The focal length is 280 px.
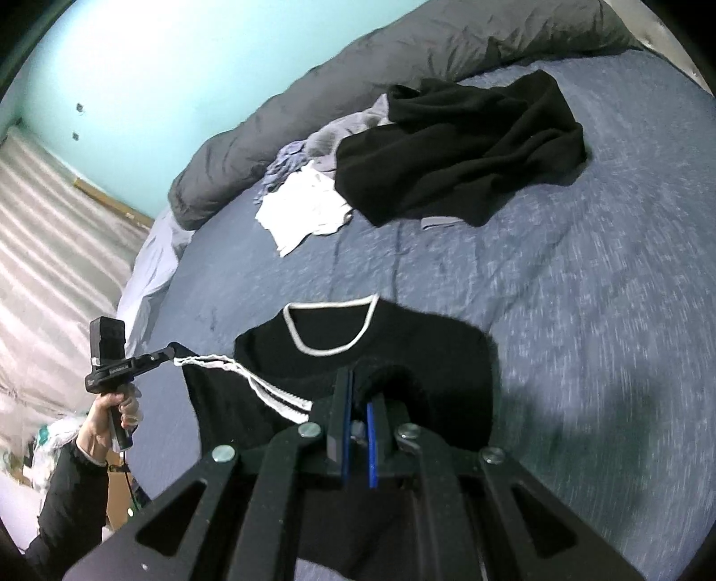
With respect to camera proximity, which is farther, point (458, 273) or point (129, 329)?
point (129, 329)

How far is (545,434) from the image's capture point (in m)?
0.18

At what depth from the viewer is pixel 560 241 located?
23.3 centimetres

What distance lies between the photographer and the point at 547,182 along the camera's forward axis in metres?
0.26

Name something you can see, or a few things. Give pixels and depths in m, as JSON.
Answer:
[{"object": "sweater", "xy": [448, 353], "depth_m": 0.250}]

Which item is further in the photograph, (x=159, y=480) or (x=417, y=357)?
(x=159, y=480)

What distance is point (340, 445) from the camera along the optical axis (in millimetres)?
73

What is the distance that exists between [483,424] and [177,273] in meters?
1.24

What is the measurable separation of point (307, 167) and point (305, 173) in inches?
0.76

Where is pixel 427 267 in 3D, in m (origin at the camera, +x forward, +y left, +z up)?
(0.327, -0.088, 0.046)

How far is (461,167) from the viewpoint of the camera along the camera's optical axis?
0.903ft

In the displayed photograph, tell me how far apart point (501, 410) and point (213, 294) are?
70.6cm

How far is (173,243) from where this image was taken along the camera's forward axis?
109.0 cm

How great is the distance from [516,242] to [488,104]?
16.9 cm

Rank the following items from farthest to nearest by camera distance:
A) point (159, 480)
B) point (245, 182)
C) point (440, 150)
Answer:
point (245, 182), point (159, 480), point (440, 150)

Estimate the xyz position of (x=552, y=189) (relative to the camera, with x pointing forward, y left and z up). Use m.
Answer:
(0.256, -0.250, 0.146)

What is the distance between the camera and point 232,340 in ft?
1.67

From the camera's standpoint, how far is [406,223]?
1.241 feet
